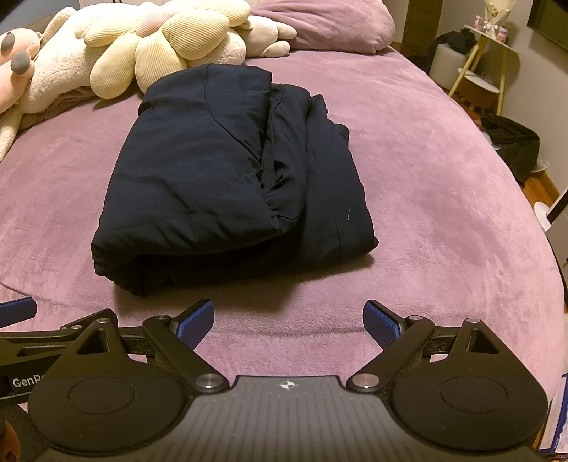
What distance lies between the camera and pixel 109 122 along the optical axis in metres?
0.50

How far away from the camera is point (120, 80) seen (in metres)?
0.53

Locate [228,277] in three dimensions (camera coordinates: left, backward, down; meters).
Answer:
(0.057, -0.244, 0.033)

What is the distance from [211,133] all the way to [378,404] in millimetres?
271

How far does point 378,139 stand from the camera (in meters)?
0.40

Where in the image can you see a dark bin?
(514,145)

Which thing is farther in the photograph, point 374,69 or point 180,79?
point 374,69

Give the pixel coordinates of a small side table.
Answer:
(480, 81)

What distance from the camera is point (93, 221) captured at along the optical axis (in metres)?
0.31

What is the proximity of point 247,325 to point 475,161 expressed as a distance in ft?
1.51

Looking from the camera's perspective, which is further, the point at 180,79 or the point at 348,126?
the point at 348,126

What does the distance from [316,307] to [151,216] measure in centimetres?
16.8

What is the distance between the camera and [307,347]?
0.701 ft

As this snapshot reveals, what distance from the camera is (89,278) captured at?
0.829 feet

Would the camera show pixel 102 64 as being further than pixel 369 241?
Yes

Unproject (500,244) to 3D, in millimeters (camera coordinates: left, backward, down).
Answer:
(-266, -252, 3)

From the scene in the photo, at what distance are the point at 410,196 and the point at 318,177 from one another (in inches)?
5.25

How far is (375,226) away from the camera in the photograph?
0.956ft

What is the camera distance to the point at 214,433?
38 mm
